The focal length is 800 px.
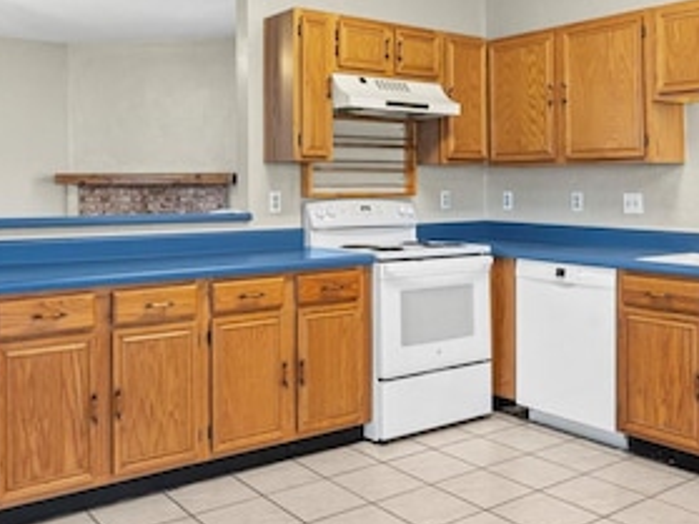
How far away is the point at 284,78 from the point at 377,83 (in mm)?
491

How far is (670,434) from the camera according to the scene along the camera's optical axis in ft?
11.5

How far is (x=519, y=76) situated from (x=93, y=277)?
2.67 m

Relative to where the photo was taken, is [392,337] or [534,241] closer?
[392,337]

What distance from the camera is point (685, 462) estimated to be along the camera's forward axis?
3536 millimetres

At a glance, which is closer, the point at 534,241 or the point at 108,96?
the point at 534,241

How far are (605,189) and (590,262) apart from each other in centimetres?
84

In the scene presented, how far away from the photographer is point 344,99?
3910 mm

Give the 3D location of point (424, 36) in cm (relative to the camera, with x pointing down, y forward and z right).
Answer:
(-127, 438, 42)

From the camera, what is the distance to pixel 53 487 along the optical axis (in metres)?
3.01

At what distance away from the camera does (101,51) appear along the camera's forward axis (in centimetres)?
795

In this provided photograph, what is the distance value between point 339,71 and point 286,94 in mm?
315

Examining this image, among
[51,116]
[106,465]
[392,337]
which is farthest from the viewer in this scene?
[51,116]

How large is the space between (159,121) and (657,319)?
5829mm

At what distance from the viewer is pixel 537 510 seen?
3.12m

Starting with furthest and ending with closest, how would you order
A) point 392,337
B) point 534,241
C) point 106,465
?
1. point 534,241
2. point 392,337
3. point 106,465

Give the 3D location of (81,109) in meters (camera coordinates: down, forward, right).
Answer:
(-1.56, 7.99, -2.72)

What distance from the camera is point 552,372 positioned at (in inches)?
157

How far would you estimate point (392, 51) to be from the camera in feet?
13.9

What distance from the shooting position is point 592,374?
3803 millimetres

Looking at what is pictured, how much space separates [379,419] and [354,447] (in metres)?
0.17

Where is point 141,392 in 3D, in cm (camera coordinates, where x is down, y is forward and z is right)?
(50, 320, -82)
